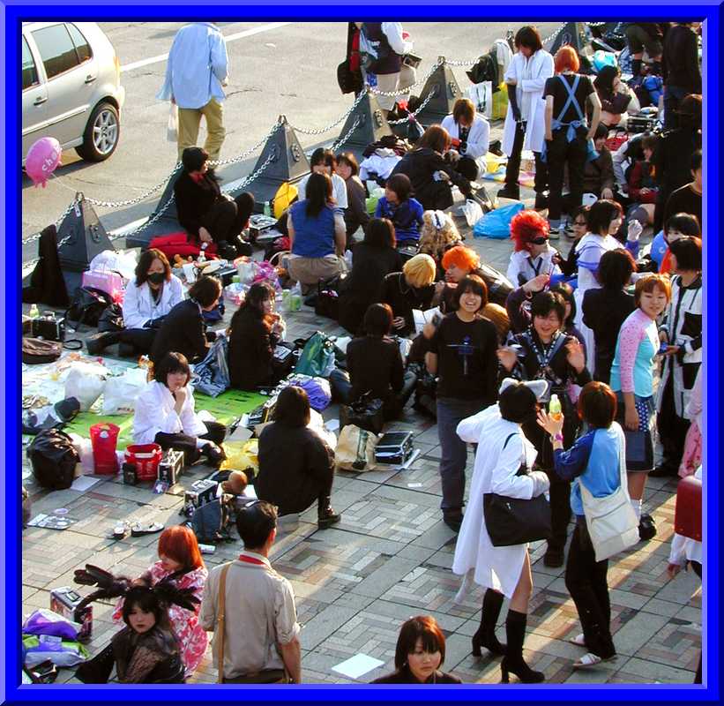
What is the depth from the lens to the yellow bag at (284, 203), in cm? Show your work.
Edges: (297, 184), (272, 213)
Real span parallel to the image plane ~ 40.0 cm
Span in pixels = sqrt((297 - 272)**2 + (213 - 184)**2) = 38 px
Focal length ~ 1370 px
Distance = focal length * real span / span in pixels = 1370 * 40.0 / 38 = 1442.1 cm
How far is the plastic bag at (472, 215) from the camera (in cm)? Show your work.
Edges: (467, 198), (476, 223)
Real span parallel to the image plane ~ 27.7 cm
Span in pixels = sqrt((476 - 467)**2 + (223 - 198)**2) = 27 px
Distance = focal length * real span / span in pixels = 1370 * 27.7 / 27 = 1405.5 cm
